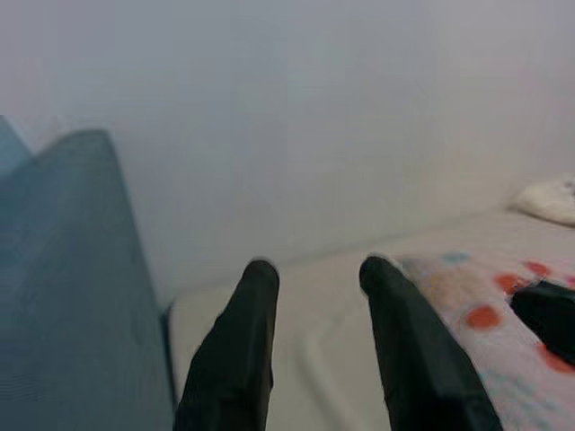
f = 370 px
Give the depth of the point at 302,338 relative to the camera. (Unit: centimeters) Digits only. 66.2
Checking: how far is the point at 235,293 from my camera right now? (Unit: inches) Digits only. 3.3
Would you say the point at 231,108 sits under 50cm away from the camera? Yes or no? No.
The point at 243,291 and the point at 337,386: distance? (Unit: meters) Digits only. 0.543
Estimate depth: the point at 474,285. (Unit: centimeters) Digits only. 69.6
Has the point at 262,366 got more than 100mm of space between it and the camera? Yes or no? No.
